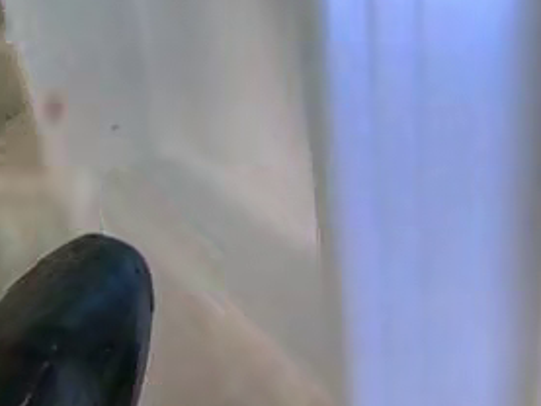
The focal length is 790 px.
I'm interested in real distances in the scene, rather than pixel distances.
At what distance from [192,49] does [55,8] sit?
0.09 m

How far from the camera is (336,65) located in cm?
19.6

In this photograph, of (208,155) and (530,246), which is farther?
(208,155)

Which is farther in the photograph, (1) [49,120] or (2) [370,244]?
(1) [49,120]

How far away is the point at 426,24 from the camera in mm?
198

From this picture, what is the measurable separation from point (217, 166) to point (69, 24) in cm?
12.0

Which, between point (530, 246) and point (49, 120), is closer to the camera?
point (530, 246)

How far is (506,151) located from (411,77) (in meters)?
0.04

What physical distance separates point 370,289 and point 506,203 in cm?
4.7

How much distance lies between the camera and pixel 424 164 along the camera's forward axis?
8.47 inches

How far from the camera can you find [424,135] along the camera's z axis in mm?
211

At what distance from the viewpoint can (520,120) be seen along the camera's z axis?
0.21m

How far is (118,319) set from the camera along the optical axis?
8.9cm

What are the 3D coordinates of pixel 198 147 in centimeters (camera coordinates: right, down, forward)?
(-4.5, -3.5, 51.5)

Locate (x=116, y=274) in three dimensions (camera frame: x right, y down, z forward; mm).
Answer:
(-18, 8, 93)

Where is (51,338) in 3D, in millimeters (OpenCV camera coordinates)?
(-20, 13, 75)

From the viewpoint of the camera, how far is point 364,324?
0.779 feet

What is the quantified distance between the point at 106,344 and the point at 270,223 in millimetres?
368

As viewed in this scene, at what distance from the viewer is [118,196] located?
0.52 m

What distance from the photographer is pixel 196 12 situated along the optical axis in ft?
1.45

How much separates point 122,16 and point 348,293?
32.3 cm
